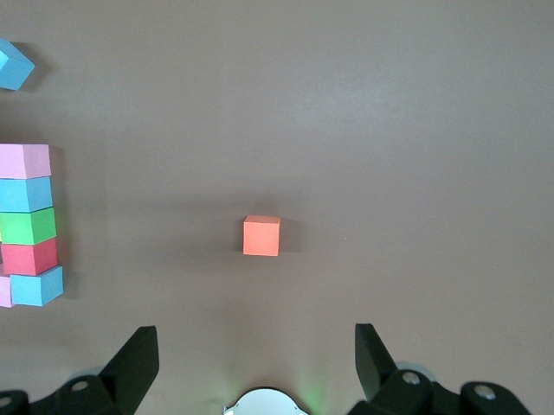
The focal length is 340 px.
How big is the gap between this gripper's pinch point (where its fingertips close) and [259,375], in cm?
62.5

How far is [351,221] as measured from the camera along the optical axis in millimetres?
639

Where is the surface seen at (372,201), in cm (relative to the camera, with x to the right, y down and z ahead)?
(17.6, -1.3, 63.0)

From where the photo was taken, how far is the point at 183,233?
2.160 ft

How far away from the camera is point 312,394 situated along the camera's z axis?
28.16 inches

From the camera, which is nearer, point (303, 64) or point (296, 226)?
point (303, 64)

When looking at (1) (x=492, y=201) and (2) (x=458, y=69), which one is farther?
(1) (x=492, y=201)

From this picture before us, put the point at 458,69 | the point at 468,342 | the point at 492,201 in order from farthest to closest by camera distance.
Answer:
the point at 468,342 > the point at 492,201 > the point at 458,69

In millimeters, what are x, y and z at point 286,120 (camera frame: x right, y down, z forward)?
(14, -160, 609)

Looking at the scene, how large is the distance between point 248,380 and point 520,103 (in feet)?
2.471

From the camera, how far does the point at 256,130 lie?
614 millimetres

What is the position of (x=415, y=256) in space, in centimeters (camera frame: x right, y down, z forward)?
(26.5, 9.2, 64.6)

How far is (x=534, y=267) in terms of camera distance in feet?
2.096

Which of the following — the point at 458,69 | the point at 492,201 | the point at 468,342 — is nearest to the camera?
the point at 458,69

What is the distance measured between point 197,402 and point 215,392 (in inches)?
1.93

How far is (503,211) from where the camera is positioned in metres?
0.621

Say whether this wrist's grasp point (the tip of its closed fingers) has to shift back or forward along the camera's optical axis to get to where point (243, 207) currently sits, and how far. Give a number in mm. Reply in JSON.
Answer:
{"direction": "forward", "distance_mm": 479}

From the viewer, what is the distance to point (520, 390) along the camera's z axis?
0.689 metres

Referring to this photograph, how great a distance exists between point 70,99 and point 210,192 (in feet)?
1.020

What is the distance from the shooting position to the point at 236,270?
0.669 meters

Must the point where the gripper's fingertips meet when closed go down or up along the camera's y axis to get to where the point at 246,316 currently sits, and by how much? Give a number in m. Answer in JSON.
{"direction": "down", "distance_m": 0.160}

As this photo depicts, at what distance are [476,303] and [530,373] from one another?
194 mm

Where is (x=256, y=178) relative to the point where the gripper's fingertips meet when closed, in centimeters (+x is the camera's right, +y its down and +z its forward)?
(-3.1, -11.7, 46.7)

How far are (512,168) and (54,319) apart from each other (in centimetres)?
96.7

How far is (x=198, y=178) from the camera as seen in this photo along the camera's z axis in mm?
636

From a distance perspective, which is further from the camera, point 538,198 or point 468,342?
point 468,342

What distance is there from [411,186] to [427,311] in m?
0.257
